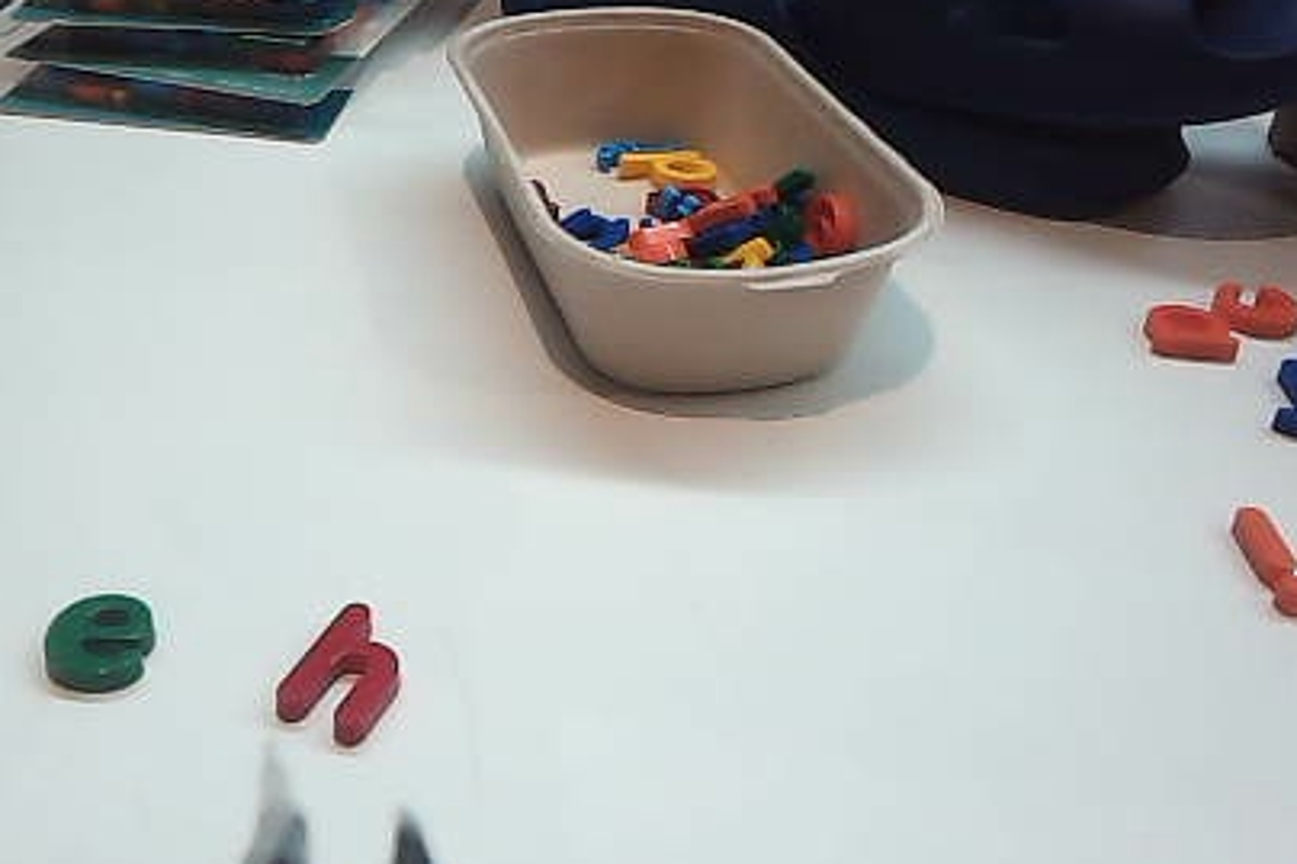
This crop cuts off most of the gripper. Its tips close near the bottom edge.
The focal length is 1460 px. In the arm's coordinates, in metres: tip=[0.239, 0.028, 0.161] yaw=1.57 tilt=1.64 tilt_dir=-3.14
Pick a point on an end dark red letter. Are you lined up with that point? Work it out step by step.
End dark red letter: pixel (341, 672)
Spot straight below the gripper: below the picture
Offset right in the picture ~ -0.022 m
Offset up in the picture ~ 0.168 m
Picture right, in the arm's axes = (cos(yaw), sin(yaw)) = (cos(1.57), sin(1.57)) = (0.001, 1.000)
Picture up, in the arm's axes = (-sin(yaw), cos(yaw)) = (-1.000, 0.001)
Move = offset right * picture right + offset up * picture up = -0.022 * (0.001, 1.000) + 0.168 * (-1.000, 0.001) = (-0.168, -0.022) m
Goal = tip + move = (0.239, 0.028) + (-0.168, -0.022) = (0.071, 0.006) m
Length of the move = sqrt((-0.168)**2 + (-0.022)**2) = 0.169 m
Lined up (within 0.02 m)? 0.169 >= 0.02, so no
